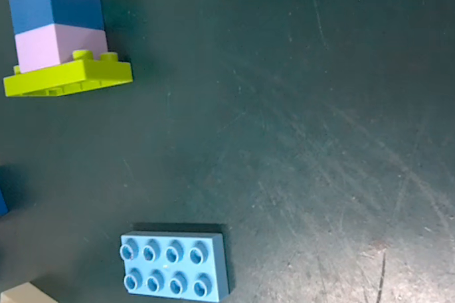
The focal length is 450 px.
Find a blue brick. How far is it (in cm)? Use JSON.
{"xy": [176, 267], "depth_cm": 23.9}
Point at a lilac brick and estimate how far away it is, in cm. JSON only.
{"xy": [43, 46], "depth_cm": 22.9}
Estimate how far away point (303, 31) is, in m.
0.202
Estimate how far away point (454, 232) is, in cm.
18.4
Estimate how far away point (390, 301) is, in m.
0.200
